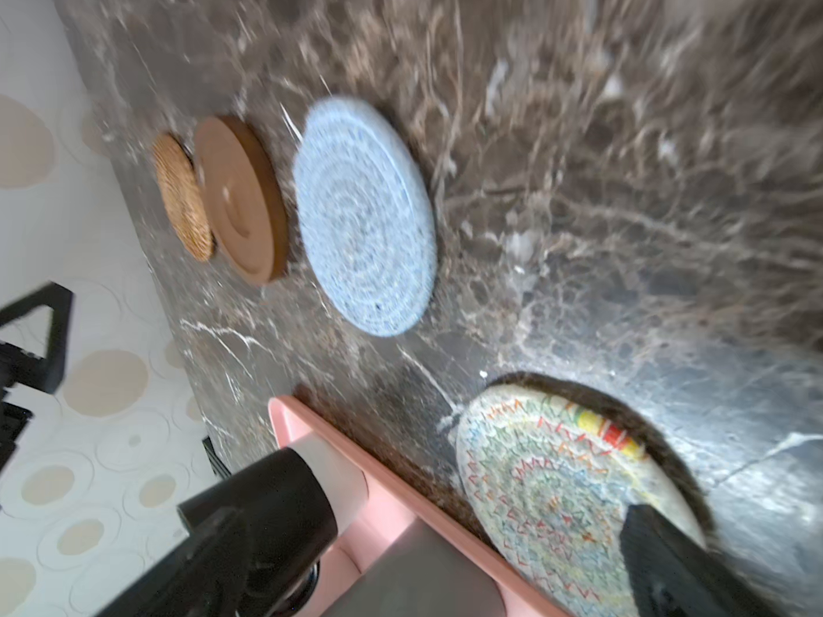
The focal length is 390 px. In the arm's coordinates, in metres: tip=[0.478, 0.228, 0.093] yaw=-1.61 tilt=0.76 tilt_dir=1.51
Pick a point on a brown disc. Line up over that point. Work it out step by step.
Brown disc: at (236, 200)
Spot straight below the gripper: (572, 381)
Error right in the image ≈ -0.252 m
Error up in the image ≈ 0.027 m
Image right, in the arm's axes = (cos(yaw), sin(yaw)) = (cos(-1.61), sin(-1.61)) = (-0.039, -0.999)
Image up, in the arm's axes = (-sin(yaw), cos(yaw)) = (0.999, -0.039)
Move = error right × image right + error up × image up = -0.252 × (-0.039, -0.999) + 0.027 × (0.999, -0.039) = (0.037, 0.251) m
Target = tip + move = (0.478, 0.228) + (0.037, 0.251) = (0.515, 0.479) m
Distance to move = √(0.037² + 0.251²) = 0.254 m
Lined up before moving (within 0.02 m)? 0.254 ≥ 0.02, so no
